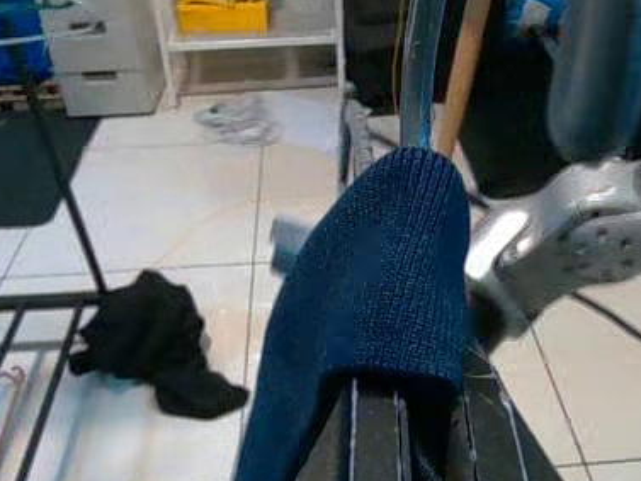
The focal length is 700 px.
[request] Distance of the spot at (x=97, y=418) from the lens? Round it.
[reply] 122 centimetres
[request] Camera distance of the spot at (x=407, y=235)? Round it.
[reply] 9 centimetres
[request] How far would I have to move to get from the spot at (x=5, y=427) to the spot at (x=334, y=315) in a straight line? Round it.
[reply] 127 centimetres
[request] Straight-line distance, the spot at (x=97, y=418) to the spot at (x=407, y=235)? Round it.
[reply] 123 centimetres
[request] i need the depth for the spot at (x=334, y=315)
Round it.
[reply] 9 centimetres
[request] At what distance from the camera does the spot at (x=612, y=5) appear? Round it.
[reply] 6 centimetres
